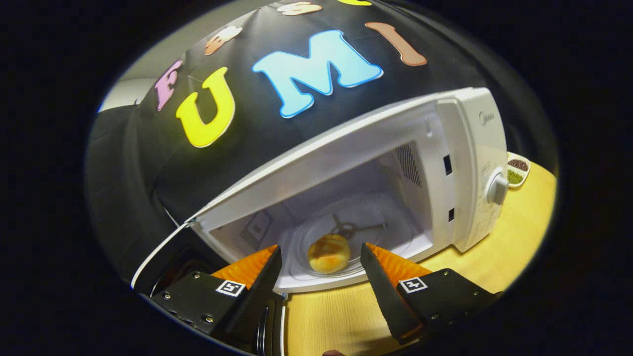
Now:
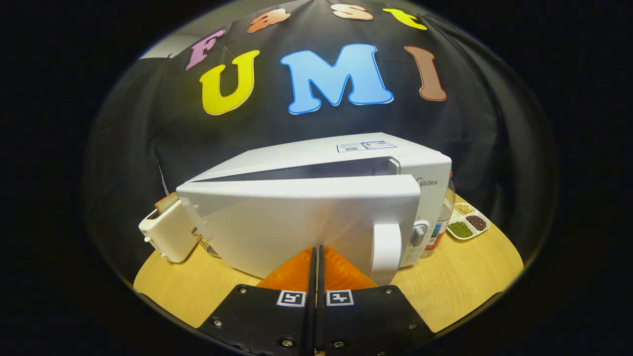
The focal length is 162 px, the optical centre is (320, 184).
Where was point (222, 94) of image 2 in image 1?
[205, 121]
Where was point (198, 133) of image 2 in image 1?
[194, 169]
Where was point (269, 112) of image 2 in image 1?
[261, 124]
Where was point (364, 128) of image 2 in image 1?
[369, 107]
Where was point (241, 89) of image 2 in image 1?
[222, 110]
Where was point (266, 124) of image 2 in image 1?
[262, 137]
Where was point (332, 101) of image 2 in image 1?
[323, 91]
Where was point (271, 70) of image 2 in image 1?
[246, 82]
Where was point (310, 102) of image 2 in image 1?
[301, 99]
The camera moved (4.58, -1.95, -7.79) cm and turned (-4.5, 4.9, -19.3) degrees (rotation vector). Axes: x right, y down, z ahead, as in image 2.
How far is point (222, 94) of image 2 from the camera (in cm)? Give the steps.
Same point in image 1: (205, 121)
Lens distortion: too large to triangulate
Depth: about 46.6 cm
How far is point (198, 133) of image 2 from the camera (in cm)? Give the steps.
Same point in image 1: (194, 169)
Lens distortion: too large to triangulate
Depth: about 52.8 cm
